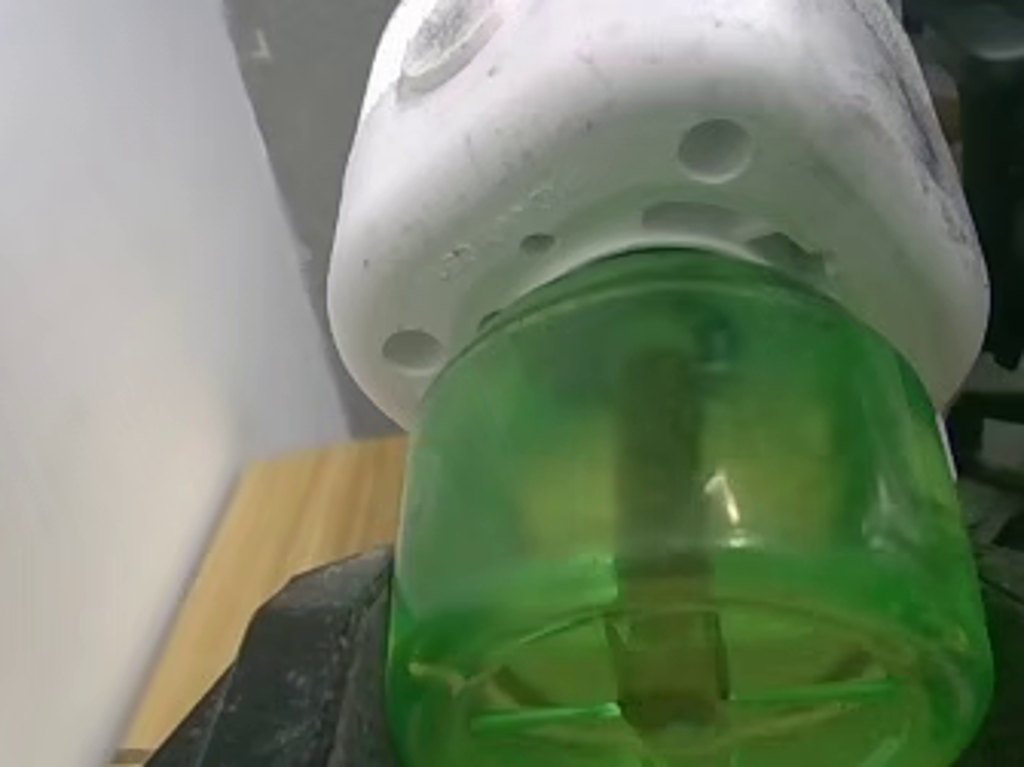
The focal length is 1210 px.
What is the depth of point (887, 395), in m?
0.082
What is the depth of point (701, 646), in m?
0.073
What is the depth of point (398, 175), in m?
0.088
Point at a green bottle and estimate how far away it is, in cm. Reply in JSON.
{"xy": [686, 609], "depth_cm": 7.1}
